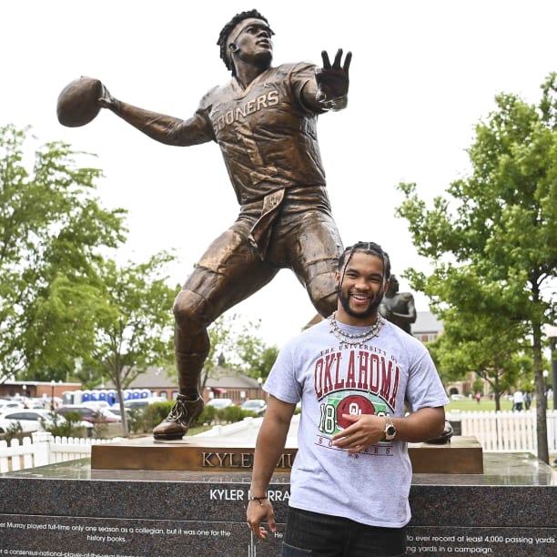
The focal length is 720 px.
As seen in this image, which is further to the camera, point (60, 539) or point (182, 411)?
point (182, 411)

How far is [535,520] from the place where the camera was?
344cm

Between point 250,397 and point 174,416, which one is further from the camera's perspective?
point 250,397

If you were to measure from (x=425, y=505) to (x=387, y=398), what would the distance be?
1283mm

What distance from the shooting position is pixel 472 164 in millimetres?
15555

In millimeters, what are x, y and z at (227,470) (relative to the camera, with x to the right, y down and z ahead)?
(-290, 1104, 4156)

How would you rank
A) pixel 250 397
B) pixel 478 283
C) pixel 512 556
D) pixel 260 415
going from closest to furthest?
pixel 512 556 → pixel 478 283 → pixel 260 415 → pixel 250 397

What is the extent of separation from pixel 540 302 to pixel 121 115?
11.4 metres

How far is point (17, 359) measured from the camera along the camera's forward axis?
17.4m

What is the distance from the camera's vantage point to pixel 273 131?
15.0ft

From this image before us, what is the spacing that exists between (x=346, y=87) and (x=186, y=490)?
2223mm

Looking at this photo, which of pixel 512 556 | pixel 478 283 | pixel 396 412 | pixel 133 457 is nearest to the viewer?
pixel 396 412

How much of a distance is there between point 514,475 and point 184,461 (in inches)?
73.0

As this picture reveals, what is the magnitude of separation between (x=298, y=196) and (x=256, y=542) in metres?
2.09

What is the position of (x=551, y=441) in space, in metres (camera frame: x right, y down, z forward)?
(5.94, 3.55, 15.76)

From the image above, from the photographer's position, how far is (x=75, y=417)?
19688 millimetres

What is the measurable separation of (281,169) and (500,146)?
11616 mm

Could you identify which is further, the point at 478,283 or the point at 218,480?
the point at 478,283

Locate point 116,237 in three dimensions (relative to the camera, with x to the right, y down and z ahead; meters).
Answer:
(-4.13, -1.06, 18.55)

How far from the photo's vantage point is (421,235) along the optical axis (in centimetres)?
1564

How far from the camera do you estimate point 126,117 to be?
5.18m

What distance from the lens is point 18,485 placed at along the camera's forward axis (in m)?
4.01

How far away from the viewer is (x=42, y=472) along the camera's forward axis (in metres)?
4.36
